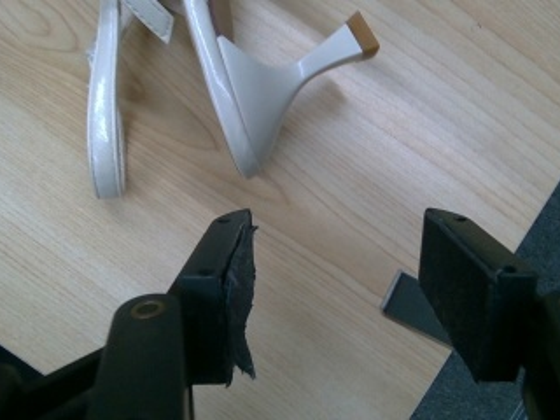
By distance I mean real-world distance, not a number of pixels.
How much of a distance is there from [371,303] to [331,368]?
34 mm

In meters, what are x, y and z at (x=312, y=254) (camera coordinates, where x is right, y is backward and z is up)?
(0.015, -0.172, -0.020)

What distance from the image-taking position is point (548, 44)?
18.3 centimetres

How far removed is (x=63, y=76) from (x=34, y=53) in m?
0.016

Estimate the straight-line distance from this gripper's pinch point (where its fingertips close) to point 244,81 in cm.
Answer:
6.0

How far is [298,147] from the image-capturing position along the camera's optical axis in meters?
0.175

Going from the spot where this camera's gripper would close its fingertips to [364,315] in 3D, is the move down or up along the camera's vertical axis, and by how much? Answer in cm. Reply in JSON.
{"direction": "down", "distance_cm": 4.2}

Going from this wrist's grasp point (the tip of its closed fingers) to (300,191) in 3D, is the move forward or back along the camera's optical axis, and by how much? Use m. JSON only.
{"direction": "forward", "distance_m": 0.062}

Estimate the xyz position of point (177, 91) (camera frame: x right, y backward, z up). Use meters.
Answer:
(-0.046, -0.175, 0.053)

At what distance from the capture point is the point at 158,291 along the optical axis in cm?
16.8

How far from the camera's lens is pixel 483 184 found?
17.7cm

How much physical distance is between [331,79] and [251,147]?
68 millimetres

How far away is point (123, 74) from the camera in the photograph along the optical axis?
17.5 centimetres

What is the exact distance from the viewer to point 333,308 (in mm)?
170

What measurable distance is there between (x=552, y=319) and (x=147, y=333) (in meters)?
0.067

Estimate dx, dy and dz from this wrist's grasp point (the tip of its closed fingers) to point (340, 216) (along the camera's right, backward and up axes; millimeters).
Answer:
(11, -62, 4)

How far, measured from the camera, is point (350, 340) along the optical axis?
0.555ft

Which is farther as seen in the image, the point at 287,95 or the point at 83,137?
the point at 83,137

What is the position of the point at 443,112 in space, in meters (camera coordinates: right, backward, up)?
(0.079, -0.179, 0.047)

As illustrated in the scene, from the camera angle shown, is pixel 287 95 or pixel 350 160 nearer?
pixel 287 95

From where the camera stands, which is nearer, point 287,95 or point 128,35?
point 287,95

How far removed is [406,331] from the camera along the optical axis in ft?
0.558

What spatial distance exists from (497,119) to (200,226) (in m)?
0.151

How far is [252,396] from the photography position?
16.6 cm
